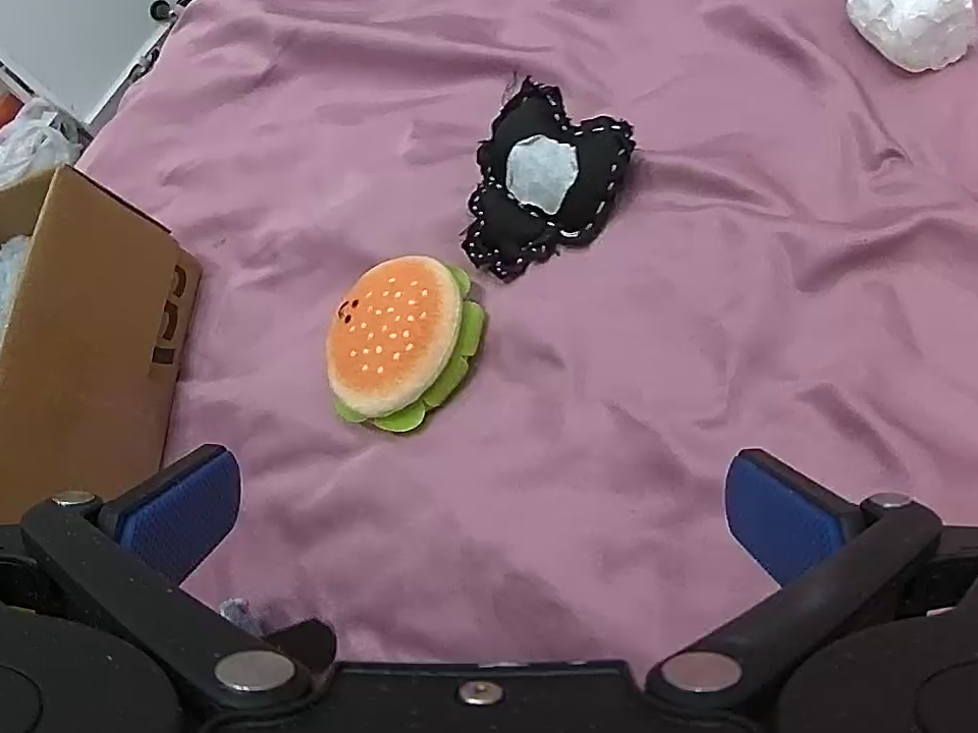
**Where along the depth axis is the burger plush located at (404,348), counting from the camera? Measure in cm. Answer in JSON.**
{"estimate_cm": 24.8}

**What's the z-distance of the white wad located at (914,7) from the camera? Measure in cm. Answer in JSON.**
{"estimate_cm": 22.3}

**need width of the black cushion located at (547,180)
Measure in cm. Answer in JSON.**
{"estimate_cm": 5.3}

**Hey, which is nearer the camera, the box located at (73,333) or the cloth located at (817,313)? Answer in JSON.**
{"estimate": "cloth"}

